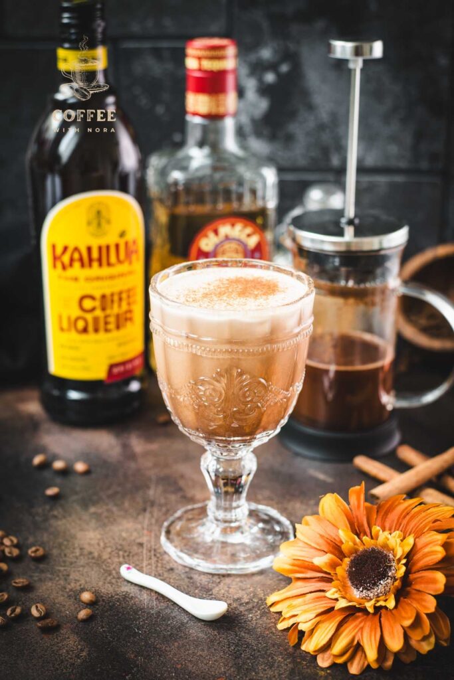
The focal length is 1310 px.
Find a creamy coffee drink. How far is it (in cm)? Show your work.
Position in the image: (230, 348)
Opposite edges: (221, 445), (236, 265)
Apparent size = √((236 − 221)² + (445 − 265)²) = 181 px
True size ≈ 9.2 cm
Depth = focal length × true size ÷ apparent size = 1310 × 9.2 ÷ 181 = 66.6 cm
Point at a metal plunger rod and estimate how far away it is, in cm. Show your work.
Position in the image: (355, 67)
Opposite edges: (348, 238), (357, 40)
Apparent size = √((357 − 348)² + (238 − 40)²) = 198 px
True size ≈ 11.5 cm
Depth = focal length × true size ÷ apparent size = 1310 × 11.5 ÷ 198 = 76.1 cm
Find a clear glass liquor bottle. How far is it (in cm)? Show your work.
Position in the image: (210, 172)
Opposite edges: (210, 256), (212, 38)
Apparent size = √((212 − 210)² + (256 − 38)²) = 218 px
True size ≈ 14.1 cm
Depth = focal length × true size ÷ apparent size = 1310 × 14.1 ÷ 218 = 84.7 cm
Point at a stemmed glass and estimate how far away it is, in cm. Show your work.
Position in the image: (228, 406)
Opposite edges: (223, 572), (234, 261)
Apparent size = √((234 − 223)² + (572 − 261)²) = 311 px
True size ≈ 16.0 cm
Depth = focal length × true size ÷ apparent size = 1310 × 16.0 ÷ 311 = 67.4 cm
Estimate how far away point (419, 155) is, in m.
0.96
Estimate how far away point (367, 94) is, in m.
0.94
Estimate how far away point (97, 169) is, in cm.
77.7
